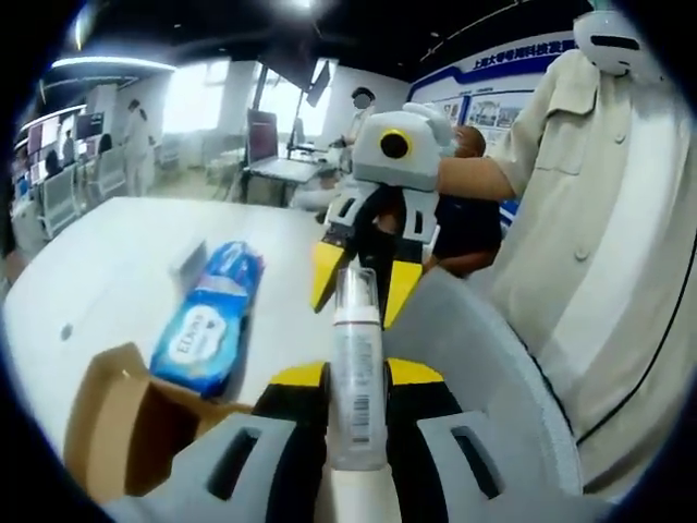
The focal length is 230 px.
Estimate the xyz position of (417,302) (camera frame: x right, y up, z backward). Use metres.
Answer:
(0.094, -0.065, -0.344)

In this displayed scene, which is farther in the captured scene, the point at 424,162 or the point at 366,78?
the point at 366,78

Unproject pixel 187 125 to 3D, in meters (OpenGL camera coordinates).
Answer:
(-3.459, 2.741, -3.138)

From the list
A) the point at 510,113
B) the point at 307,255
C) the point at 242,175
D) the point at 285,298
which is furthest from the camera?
the point at 510,113

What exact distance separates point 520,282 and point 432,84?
14.037ft

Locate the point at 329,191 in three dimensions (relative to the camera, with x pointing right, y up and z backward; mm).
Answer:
(-204, 509, -1645)

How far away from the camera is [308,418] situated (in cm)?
6.2

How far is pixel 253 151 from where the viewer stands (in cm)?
77.4

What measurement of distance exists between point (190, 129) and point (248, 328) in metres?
5.14

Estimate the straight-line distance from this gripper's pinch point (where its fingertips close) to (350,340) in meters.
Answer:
0.01

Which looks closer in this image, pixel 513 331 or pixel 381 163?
pixel 381 163

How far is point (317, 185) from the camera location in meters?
1.88

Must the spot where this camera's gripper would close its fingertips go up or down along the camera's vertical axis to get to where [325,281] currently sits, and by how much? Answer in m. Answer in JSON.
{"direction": "up", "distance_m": 0.036}

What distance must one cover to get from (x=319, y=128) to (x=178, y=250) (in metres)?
4.44

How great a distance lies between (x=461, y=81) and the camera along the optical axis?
2257 millimetres

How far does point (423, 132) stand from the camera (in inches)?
6.25

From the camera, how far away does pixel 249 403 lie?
0.22m

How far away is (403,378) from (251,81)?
205.43 inches

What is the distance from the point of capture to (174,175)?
3.20 m

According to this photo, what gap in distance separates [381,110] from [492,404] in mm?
5100

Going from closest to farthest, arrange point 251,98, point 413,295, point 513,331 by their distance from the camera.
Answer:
point 513,331
point 413,295
point 251,98

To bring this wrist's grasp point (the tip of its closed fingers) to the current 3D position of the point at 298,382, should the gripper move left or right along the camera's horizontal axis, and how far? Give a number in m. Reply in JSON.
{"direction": "left", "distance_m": 0.021}

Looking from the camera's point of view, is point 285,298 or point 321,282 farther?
point 285,298

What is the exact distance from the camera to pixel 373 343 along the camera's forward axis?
0.11 m

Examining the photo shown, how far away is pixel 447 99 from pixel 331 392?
3.79m

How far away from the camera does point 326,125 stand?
404.7 cm

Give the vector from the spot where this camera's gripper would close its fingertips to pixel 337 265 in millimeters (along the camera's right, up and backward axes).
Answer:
(-11, 47, -34)
